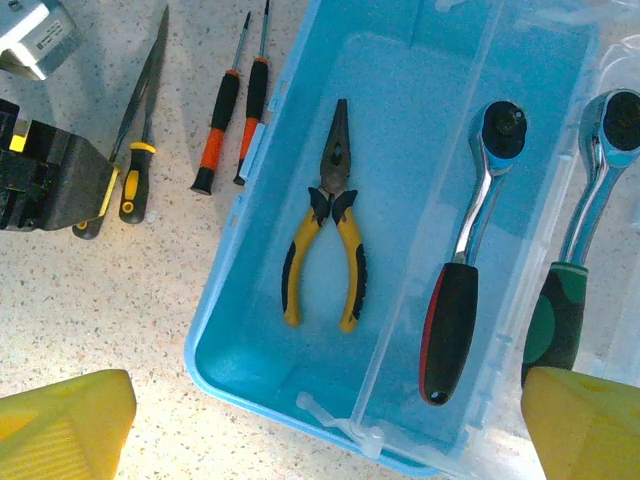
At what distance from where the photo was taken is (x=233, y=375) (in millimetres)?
230

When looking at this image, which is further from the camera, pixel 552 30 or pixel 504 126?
pixel 552 30

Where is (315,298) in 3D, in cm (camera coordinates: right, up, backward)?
(-0.4, -3.8, -27.6)

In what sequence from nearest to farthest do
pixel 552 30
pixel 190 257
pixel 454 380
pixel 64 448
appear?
1. pixel 64 448
2. pixel 454 380
3. pixel 552 30
4. pixel 190 257

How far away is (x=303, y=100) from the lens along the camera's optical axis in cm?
24.9

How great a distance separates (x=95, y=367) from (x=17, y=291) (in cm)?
8.9

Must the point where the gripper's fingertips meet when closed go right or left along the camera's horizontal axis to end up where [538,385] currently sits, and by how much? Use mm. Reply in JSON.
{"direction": "right", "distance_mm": 47}

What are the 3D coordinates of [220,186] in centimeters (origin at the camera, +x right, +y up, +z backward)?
(-7.6, 4.3, -29.3)

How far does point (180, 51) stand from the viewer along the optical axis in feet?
1.000

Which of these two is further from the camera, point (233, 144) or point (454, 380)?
point (233, 144)

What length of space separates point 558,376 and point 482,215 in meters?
0.119

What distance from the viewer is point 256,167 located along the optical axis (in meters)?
0.216

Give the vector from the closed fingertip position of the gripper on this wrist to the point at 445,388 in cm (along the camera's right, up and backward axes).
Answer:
(5.6, -3.2, -8.6)

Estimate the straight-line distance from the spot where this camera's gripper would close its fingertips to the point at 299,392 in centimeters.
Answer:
14.0

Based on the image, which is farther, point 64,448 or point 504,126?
point 504,126

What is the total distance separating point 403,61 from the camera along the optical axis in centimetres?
28.2

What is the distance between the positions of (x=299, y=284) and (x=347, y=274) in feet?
0.113

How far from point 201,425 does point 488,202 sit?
245 mm

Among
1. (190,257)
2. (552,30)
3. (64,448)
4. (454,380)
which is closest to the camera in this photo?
(64,448)

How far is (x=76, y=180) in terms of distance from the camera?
0.225m

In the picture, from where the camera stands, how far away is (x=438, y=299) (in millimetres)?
186

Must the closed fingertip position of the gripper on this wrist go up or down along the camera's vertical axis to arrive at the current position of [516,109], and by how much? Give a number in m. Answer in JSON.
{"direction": "up", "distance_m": 0.099}

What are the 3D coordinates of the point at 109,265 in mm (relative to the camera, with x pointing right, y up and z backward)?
(-163, -16, -298)

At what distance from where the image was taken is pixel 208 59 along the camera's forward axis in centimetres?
30.2

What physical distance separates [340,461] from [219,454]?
8.7 cm

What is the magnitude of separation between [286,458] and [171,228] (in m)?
0.187

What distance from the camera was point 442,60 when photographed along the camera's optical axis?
0.917 feet
